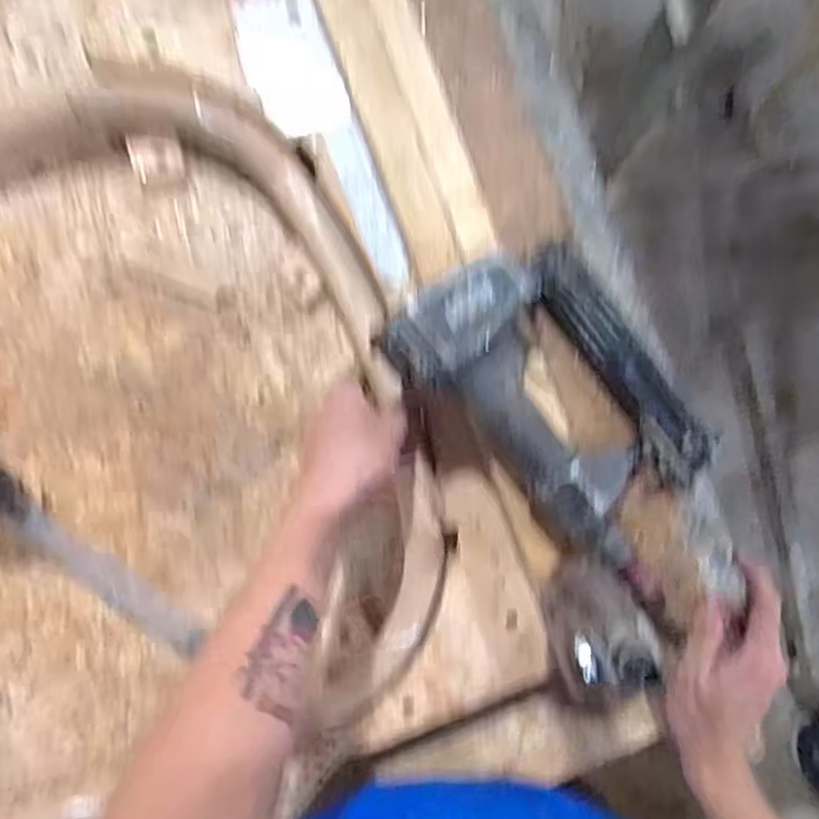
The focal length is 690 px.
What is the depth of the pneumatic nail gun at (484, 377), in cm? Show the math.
Endpoints: (383, 324), (628, 565)
True size ≈ 24.7 cm
Apparent size = sqrt((628 - 383)^2 + (565 - 324)^2) = 344 px
Depth = focal length * true size / apparent size = 690 * 24.7 / 344 = 49.5 cm
